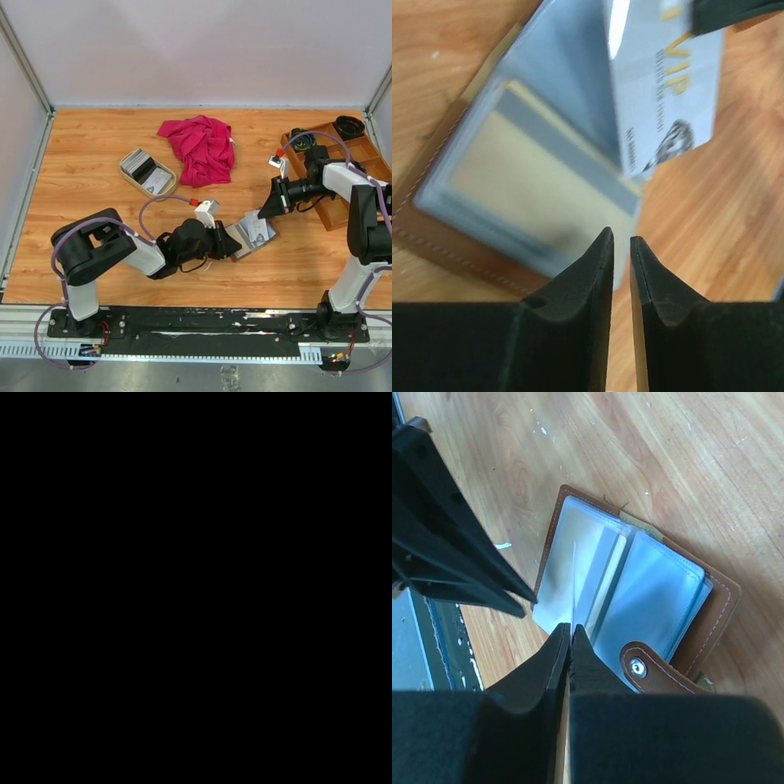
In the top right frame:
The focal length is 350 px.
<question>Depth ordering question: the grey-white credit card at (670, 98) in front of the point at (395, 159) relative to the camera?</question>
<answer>No.</answer>
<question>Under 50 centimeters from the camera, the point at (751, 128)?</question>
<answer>Yes.</answer>
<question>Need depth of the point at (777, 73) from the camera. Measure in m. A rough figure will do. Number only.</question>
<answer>0.37</answer>
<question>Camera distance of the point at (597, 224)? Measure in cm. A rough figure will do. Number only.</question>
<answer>16</answer>
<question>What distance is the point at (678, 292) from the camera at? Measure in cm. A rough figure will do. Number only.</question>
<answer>9</answer>
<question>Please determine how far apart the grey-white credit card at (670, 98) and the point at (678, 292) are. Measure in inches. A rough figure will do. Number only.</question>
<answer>4</answer>
